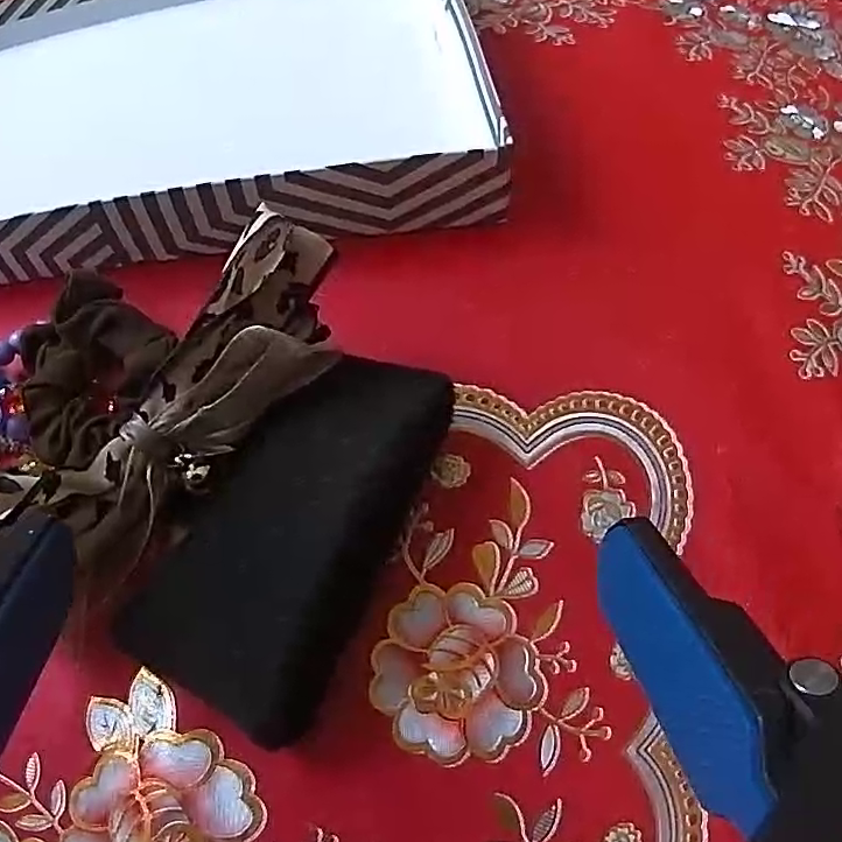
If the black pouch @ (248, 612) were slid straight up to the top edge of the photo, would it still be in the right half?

no

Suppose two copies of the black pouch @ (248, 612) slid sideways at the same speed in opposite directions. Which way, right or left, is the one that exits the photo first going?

left

